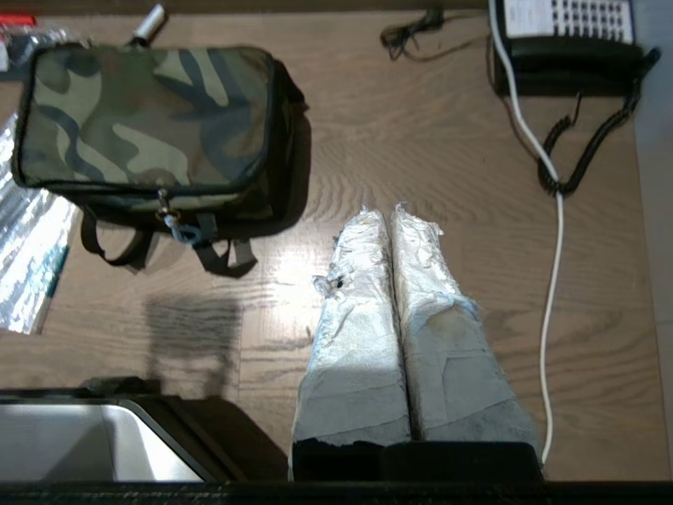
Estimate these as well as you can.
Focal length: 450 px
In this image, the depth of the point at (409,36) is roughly 76 cm.
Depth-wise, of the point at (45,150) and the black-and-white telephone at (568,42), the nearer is the point at (45,150).
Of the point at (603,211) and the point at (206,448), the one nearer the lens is the point at (206,448).
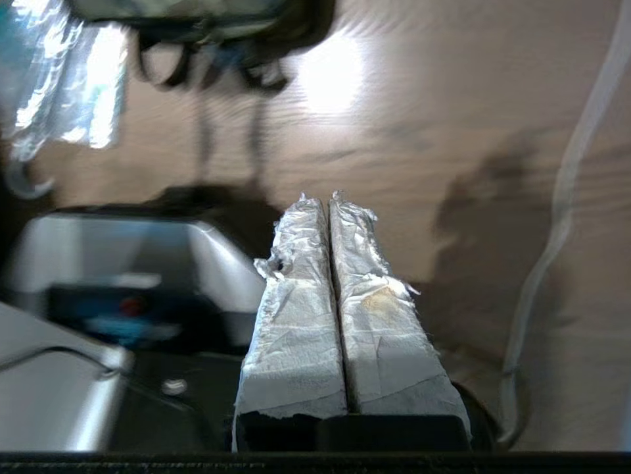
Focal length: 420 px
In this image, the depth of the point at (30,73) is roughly 71 cm.
